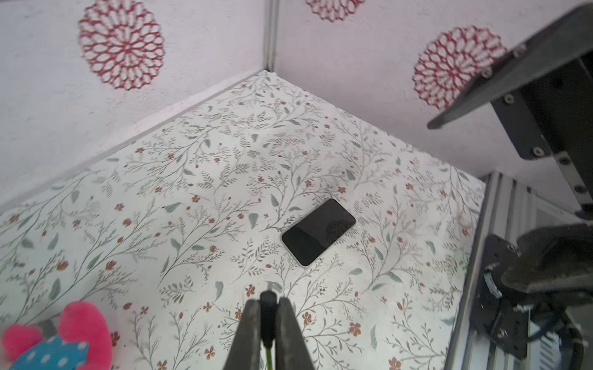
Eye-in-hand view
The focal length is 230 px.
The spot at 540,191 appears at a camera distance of 59cm.
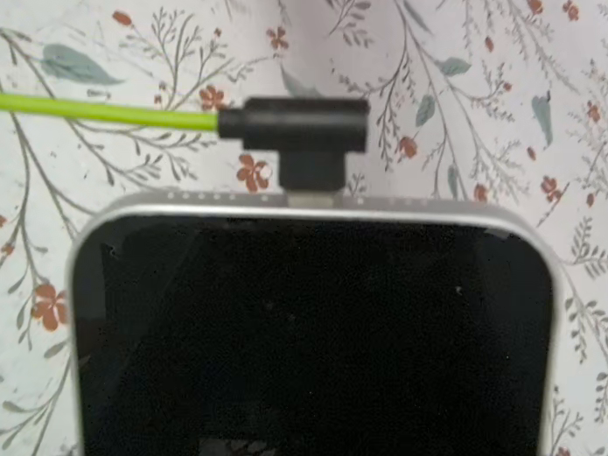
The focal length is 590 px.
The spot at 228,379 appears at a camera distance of 10cm.
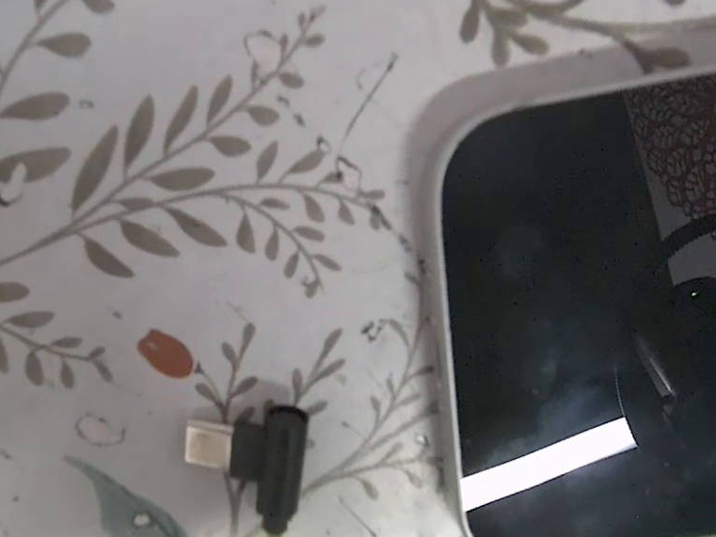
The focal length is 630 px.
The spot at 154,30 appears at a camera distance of 9cm.
